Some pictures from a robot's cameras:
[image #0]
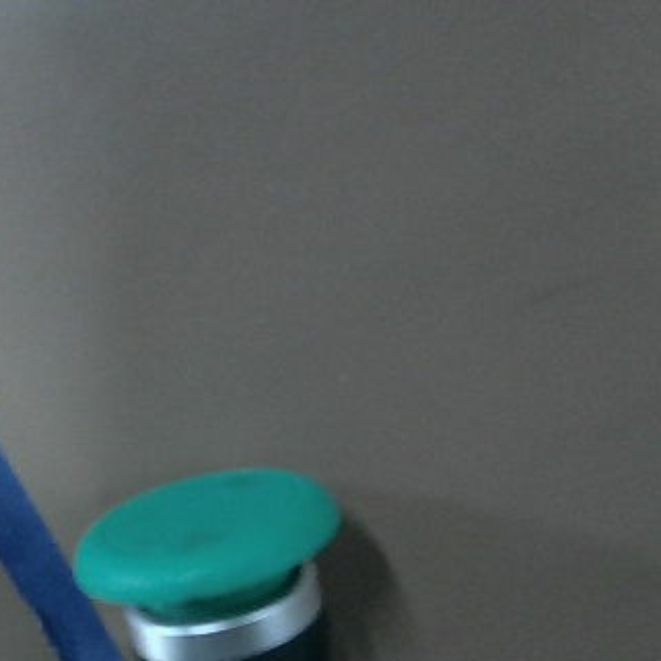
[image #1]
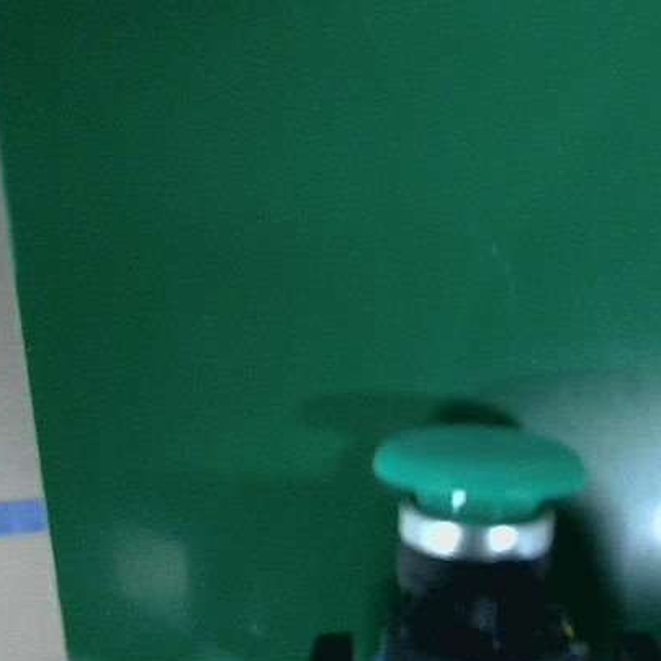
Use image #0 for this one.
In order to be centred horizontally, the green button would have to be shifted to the right.
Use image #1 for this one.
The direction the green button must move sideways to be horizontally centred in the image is left.
